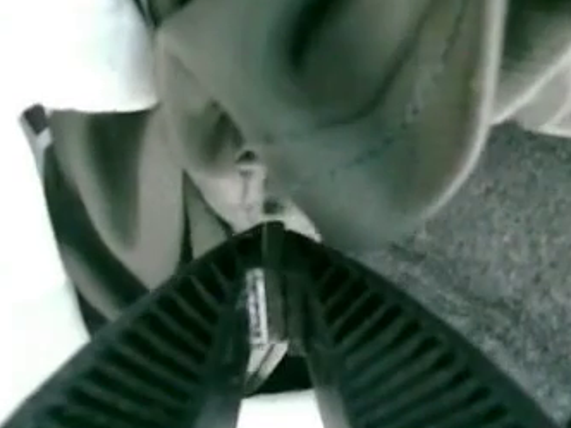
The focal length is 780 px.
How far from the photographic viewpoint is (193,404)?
0.096 meters

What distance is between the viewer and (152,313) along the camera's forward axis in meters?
0.108

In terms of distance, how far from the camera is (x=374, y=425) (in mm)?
90

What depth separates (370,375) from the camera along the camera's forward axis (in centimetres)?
9.7

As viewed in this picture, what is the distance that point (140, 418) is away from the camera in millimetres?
93

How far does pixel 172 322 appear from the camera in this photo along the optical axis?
0.352 ft

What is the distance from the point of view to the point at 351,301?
0.109 m

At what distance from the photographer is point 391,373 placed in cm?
9.7

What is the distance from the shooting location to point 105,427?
0.299 ft
